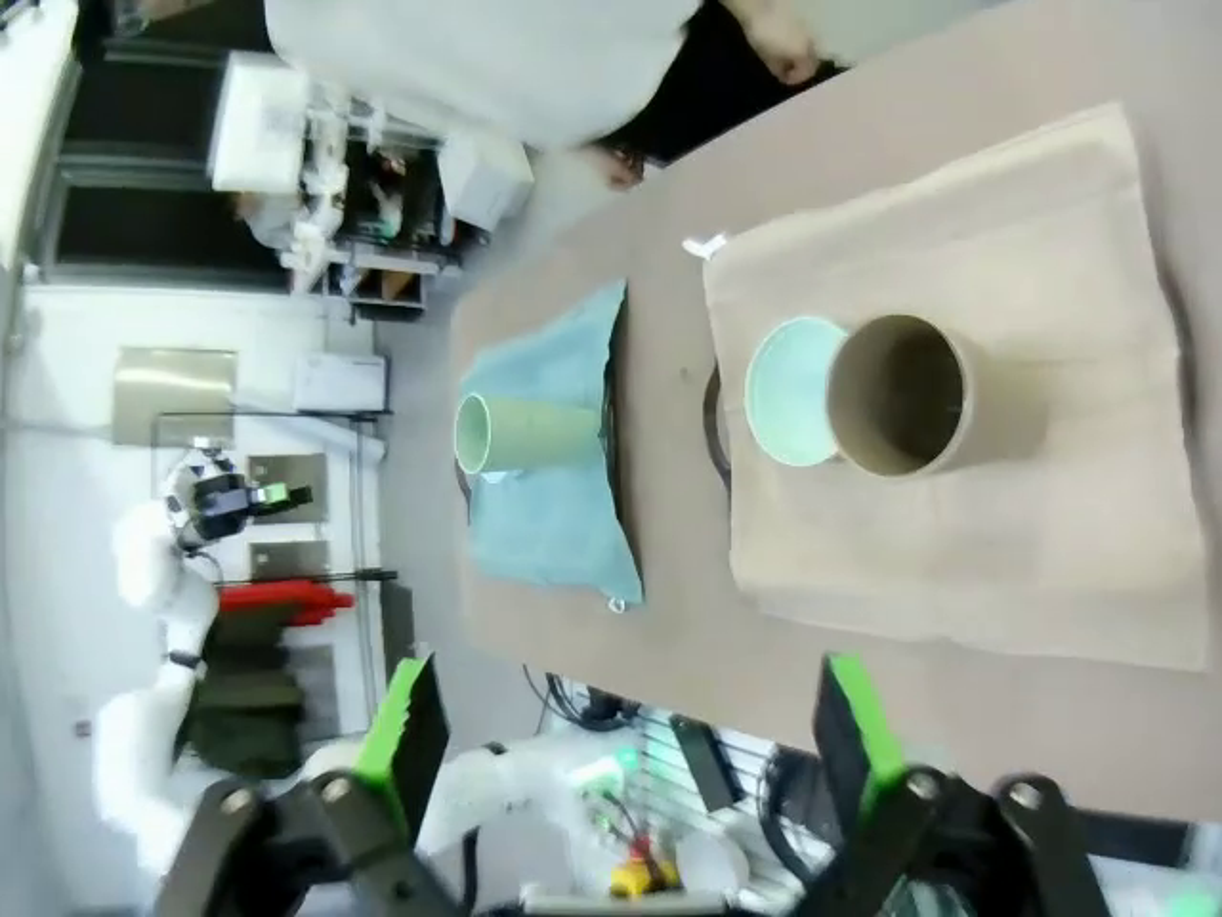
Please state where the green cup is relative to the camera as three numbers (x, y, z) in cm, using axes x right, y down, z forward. [-12.7, -4.4, 73.6]
